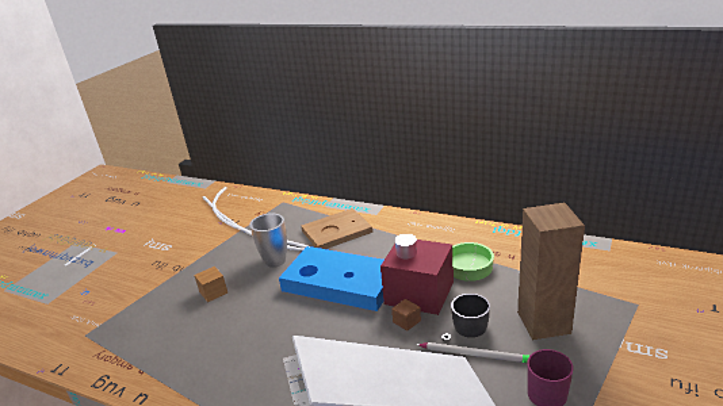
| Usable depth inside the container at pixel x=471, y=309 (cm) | 3 |
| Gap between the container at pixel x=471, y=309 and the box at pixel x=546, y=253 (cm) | 4 |
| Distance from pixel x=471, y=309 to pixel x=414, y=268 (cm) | 9 |
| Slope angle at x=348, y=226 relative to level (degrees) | 1 |
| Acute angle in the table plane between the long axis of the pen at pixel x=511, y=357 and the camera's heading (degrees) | 70 |
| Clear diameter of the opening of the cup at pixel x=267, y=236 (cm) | 5 |
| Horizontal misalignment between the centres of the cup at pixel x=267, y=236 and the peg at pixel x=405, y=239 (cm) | 23 |
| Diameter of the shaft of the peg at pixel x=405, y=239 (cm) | 3 |
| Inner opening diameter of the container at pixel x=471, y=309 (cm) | 4 |
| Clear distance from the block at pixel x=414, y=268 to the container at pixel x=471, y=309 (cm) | 2 |
